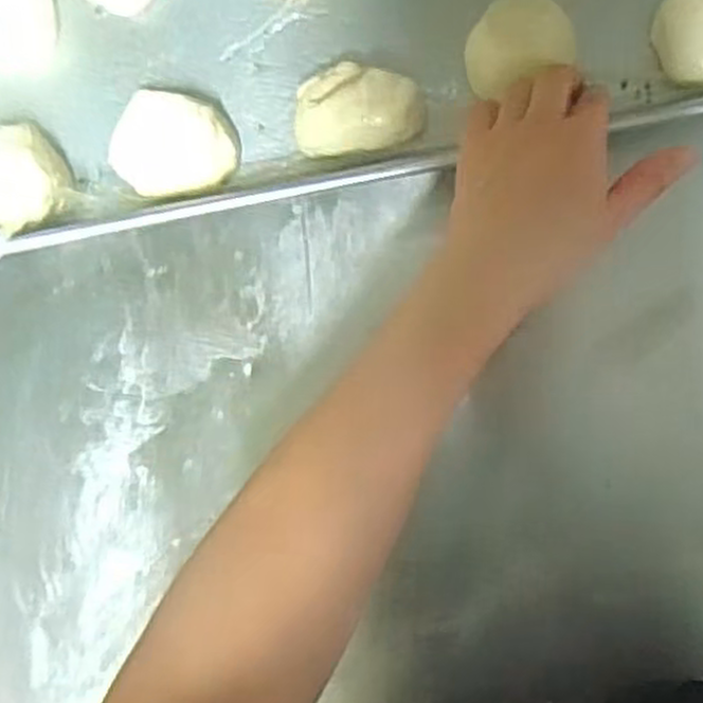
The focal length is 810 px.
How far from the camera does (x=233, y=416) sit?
0.508m

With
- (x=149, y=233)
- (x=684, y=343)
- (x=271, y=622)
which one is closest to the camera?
(x=271, y=622)

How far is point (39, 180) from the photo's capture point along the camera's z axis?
486 millimetres

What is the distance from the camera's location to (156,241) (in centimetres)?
51.0

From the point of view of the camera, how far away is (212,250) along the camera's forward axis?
503mm

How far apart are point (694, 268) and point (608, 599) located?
0.203m

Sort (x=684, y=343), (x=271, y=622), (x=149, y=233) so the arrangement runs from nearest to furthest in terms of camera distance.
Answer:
(x=271, y=622) < (x=684, y=343) < (x=149, y=233)

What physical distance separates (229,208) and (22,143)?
119 millimetres

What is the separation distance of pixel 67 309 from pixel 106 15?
0.180 metres

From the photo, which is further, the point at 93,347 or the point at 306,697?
the point at 93,347

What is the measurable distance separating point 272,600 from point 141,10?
0.376m

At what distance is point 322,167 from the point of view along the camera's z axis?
0.488 m

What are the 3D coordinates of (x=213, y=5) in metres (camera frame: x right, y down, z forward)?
(-0.081, -0.207, 0.496)

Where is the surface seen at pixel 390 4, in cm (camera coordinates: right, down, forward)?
(2.3, -20.4, 47.6)

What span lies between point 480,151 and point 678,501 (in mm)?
240

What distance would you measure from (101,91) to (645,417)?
38.5 centimetres

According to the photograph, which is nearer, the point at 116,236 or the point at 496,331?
the point at 496,331

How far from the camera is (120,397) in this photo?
0.522 m

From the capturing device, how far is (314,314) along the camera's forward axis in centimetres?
49.8

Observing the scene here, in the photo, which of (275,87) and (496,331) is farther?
(275,87)

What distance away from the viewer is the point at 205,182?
1.593 ft

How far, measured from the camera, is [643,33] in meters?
0.456

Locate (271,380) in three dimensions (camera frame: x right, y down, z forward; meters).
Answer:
(-0.048, 0.018, 0.504)
